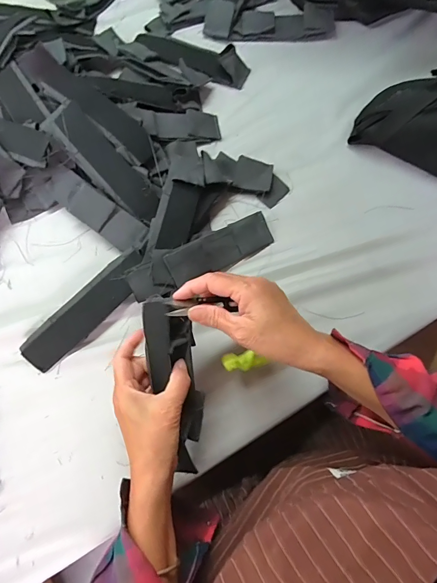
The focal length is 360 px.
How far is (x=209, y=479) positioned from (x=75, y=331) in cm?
25.4

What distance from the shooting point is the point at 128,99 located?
520 mm

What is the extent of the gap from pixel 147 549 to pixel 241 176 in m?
0.441

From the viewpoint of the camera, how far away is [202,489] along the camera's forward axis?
453 mm

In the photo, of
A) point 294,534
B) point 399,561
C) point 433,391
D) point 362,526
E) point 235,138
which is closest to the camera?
point 399,561

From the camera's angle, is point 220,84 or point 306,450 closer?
point 306,450

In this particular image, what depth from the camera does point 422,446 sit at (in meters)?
0.324

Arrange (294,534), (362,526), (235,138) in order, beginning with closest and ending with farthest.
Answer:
(362,526) < (294,534) < (235,138)

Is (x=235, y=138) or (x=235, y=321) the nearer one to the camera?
(x=235, y=321)

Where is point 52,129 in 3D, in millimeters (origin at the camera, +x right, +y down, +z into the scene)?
(-217, -212, 473)

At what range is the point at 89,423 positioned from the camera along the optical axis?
433mm

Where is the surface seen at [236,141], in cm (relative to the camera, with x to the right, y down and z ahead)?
(2.7, -22.5, 54.2)

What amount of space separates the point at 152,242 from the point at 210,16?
0.418m

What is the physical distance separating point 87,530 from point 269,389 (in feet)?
0.836

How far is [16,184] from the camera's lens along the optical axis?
0.495 metres

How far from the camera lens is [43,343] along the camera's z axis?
0.443 meters

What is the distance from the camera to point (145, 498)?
0.307 metres

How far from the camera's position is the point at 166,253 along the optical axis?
44.1cm

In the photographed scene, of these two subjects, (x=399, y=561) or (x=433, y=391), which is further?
(x=433, y=391)

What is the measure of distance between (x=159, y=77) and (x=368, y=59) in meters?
0.335

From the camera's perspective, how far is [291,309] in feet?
1.122

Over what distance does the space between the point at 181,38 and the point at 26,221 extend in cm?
39.5

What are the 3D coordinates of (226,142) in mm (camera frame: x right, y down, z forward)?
(12, -223, 541)
